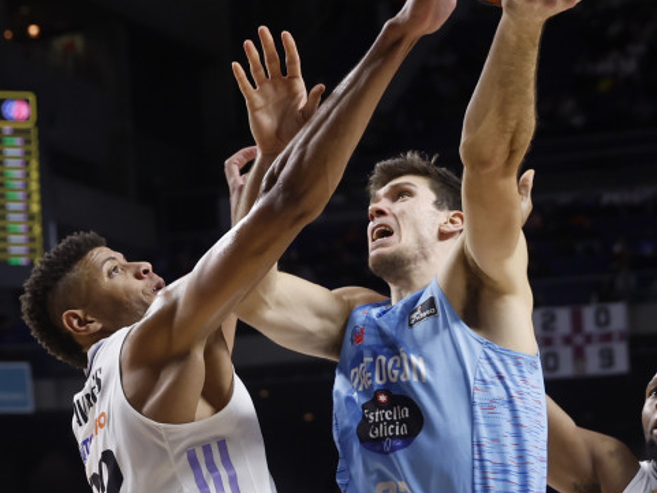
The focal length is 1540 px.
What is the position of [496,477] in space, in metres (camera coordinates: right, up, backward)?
(0.42, -0.58, -3.92)

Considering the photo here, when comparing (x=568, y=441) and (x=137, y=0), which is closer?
(x=568, y=441)

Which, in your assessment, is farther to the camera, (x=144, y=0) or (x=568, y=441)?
(x=144, y=0)

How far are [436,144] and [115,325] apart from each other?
1914cm

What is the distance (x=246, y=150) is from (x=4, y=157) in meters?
14.4

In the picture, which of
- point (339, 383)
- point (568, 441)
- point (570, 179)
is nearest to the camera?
point (339, 383)

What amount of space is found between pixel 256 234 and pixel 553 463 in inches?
91.3

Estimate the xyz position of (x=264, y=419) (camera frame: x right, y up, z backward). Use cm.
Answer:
(-98, -265, -2366)

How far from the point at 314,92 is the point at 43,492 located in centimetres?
1997

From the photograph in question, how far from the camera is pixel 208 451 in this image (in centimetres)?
372

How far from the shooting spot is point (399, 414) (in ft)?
13.3

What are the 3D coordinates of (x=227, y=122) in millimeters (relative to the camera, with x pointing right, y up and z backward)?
(-1757, 2160, -26681)

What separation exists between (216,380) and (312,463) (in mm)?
21012

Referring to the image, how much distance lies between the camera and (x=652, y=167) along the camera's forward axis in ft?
68.6

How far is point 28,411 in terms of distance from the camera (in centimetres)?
1929

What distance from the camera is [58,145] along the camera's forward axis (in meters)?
22.9

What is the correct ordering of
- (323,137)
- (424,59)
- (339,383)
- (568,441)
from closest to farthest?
1. (323,137)
2. (339,383)
3. (568,441)
4. (424,59)

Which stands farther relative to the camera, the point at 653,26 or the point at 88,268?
the point at 653,26

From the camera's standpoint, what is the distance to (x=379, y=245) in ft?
14.2

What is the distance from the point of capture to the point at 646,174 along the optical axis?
20.9m

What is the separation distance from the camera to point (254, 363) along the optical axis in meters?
20.1

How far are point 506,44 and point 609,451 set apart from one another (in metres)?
2.40

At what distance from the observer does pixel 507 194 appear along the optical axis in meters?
3.73
